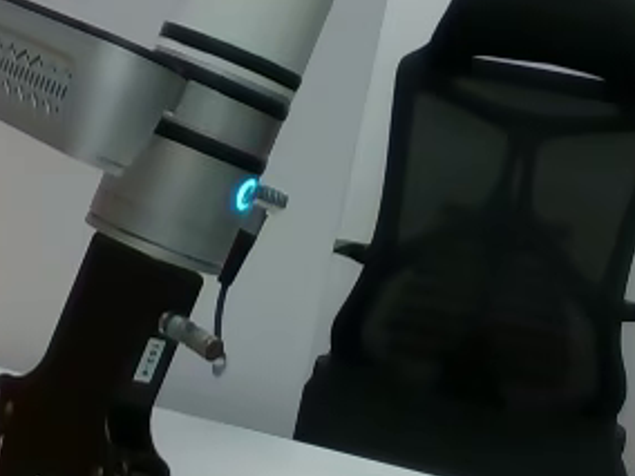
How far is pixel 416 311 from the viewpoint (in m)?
2.266

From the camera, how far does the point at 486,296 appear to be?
2254 mm

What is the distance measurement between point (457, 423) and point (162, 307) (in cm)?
171.8

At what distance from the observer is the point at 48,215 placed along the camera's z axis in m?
0.884

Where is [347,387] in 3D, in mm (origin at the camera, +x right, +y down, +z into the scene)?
(50, 247, 2252)

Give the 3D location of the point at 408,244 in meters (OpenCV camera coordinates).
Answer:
(0.150, 0.011, 2.277)

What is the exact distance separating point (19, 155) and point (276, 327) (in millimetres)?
204

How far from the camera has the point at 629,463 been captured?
2.376m

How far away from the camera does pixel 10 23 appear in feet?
1.535

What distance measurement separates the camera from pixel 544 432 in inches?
86.95

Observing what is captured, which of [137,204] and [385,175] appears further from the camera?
[385,175]

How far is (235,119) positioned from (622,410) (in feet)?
6.061

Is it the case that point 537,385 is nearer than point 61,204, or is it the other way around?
point 61,204

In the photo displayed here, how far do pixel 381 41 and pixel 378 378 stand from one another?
24.45 inches

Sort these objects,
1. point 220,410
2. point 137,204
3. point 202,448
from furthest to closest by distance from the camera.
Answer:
point 220,410
point 202,448
point 137,204

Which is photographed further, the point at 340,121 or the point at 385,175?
the point at 385,175

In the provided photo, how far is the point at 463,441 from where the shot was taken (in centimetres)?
210.7

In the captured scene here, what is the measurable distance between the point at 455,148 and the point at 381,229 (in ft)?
0.588

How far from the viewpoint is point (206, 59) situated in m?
0.499

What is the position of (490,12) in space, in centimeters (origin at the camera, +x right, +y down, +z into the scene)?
(27.9, -36.7, 225.2)

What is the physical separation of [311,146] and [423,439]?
1.258m

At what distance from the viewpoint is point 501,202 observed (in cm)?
225.8

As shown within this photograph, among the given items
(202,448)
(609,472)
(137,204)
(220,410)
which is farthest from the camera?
(609,472)
